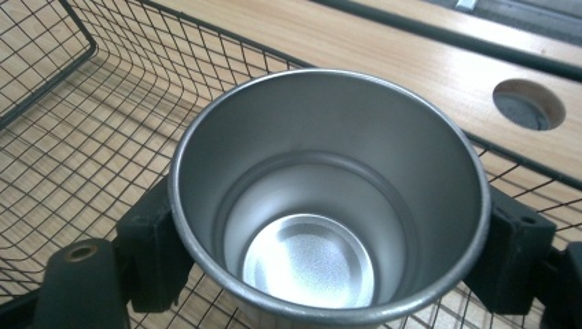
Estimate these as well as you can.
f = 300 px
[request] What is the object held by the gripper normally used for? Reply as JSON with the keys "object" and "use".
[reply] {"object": "metal cup", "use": "holding drinks"}
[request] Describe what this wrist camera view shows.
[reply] An empty, shiny silver metal cup sits between the black fingers of a gripper, seen from above. Around and behind it is a dark wire mesh basket. A light wood-coloured surface with a round hole in it is visible at the upper right.
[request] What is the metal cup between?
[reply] The black gripper fingers
[request] Does the gap between the lens and the metal cup near (x=330, y=199) exceed 0.059 m?
[reply] yes
